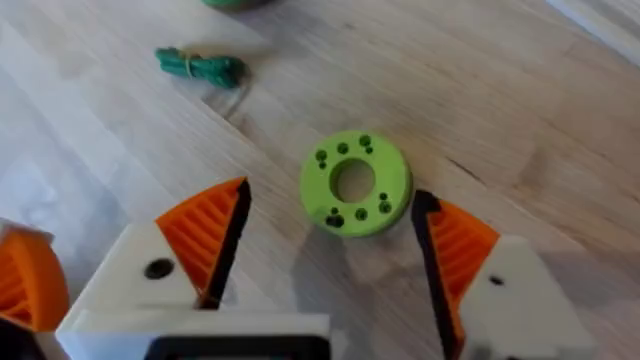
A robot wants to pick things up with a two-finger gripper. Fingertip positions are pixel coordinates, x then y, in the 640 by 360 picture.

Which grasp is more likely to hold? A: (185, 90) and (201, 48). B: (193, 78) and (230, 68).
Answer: A

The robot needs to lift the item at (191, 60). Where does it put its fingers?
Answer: [[194, 88], [208, 52]]

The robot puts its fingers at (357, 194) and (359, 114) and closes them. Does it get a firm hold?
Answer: Yes

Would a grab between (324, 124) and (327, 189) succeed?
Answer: No

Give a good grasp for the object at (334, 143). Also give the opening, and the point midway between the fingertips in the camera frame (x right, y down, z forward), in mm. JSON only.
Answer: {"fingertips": [[358, 183], [406, 143]], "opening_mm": 51, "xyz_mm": [48, -9, 301]}

